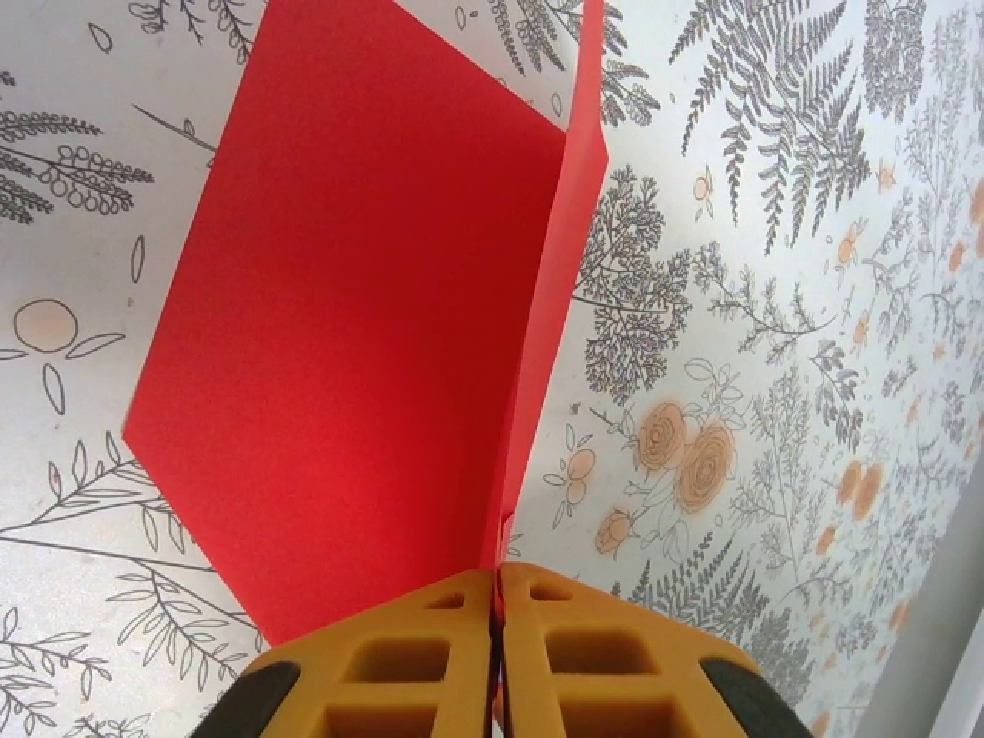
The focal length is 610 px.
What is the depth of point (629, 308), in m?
0.20
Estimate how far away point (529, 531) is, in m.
0.20
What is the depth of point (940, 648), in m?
0.58
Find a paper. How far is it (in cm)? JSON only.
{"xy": [355, 308], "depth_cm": 13.4}
